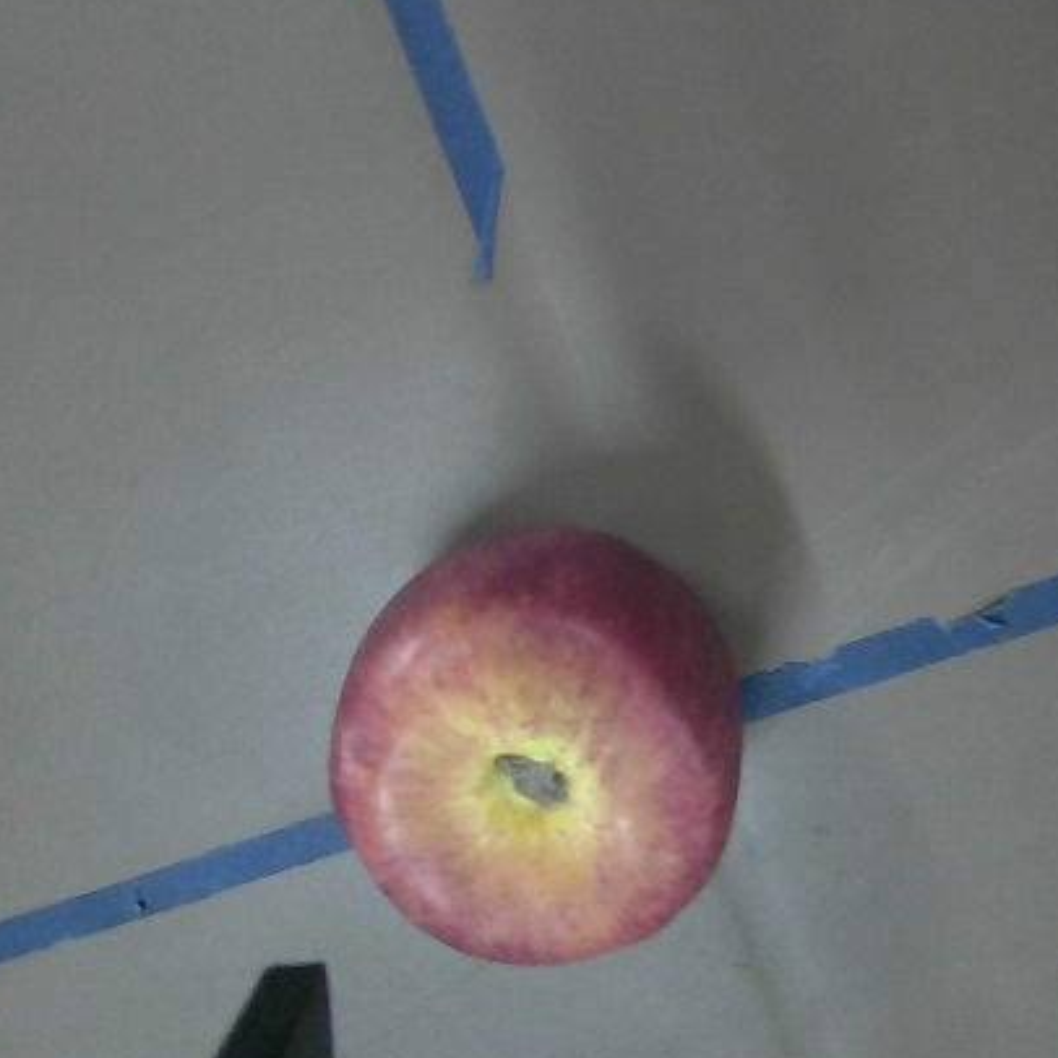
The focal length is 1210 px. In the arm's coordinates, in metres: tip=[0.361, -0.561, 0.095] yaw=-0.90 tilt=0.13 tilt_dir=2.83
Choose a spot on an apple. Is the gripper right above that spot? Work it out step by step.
Apple: pixel (535, 738)
Where the gripper would land: (702, 870)
Gap right in the picture ~ -0.026 m
Gap up in the picture ~ 0.022 m
Picture right, in the arm's axes = (cos(yaw), sin(yaw)) = (cos(-0.90), sin(-0.90)) = (0.622, -0.783)
Picture up, in the arm's axes = (-sin(yaw), cos(yaw)) = (0.783, 0.622)
Move = gap right * picture right + gap up * picture up = -0.026 * (0.622, -0.783) + 0.022 * (0.783, 0.622) = (0.001, 0.034) m
New position = tip + move = (0.361, -0.561) + (0.001, 0.034) = (0.362, -0.527) m
Length of the move = sqrt(0.001**2 + 0.034**2) = 0.034 m
Lined up (within 0.02 m)? 0.034 >= 0.02, so no
